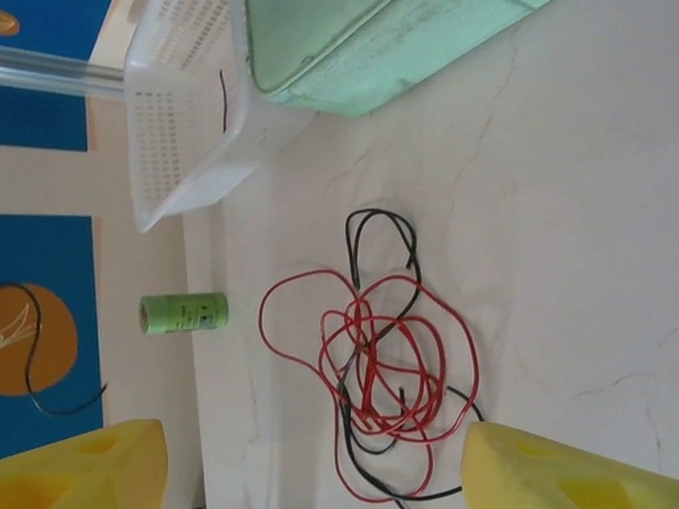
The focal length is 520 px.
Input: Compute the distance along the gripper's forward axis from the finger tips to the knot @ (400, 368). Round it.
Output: 27cm
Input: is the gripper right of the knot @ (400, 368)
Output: no
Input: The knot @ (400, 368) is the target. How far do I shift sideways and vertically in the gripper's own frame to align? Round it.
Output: right by 7cm, down by 19cm
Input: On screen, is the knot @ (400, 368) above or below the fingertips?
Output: above
